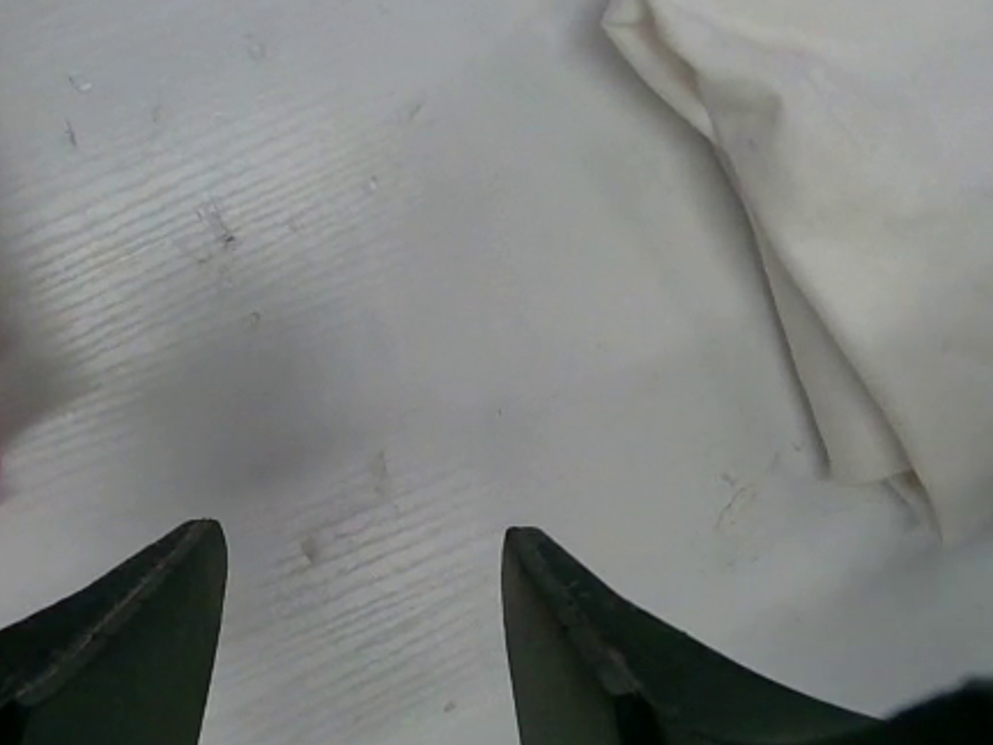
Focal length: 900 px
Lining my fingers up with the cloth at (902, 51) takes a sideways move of 13.8 centimetres to the right.
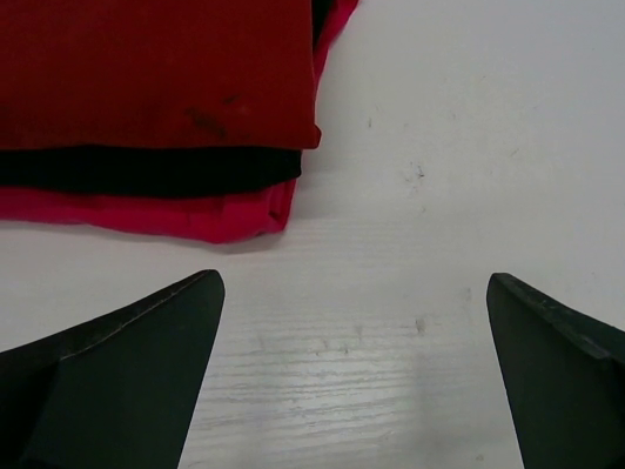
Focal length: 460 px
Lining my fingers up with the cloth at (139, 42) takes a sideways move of 8.6 centimetres to the left.
